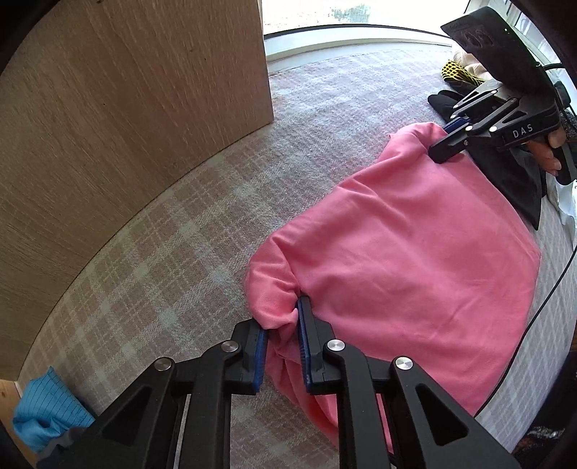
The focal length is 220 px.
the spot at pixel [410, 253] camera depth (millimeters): 127
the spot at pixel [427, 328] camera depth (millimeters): 109
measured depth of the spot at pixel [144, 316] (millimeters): 122
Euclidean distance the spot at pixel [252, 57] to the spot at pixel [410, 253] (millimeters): 165
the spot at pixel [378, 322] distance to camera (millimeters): 114
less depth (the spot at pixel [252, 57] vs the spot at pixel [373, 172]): spot at pixel [252, 57]
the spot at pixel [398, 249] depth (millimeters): 127
